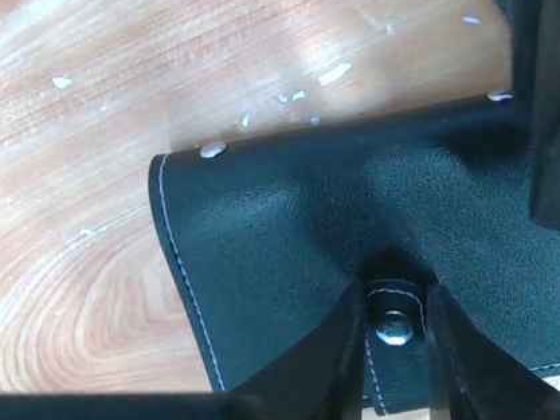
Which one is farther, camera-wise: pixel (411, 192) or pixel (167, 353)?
pixel (167, 353)
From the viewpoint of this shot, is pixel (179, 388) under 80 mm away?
No
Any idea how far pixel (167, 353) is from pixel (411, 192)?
approx 88 mm
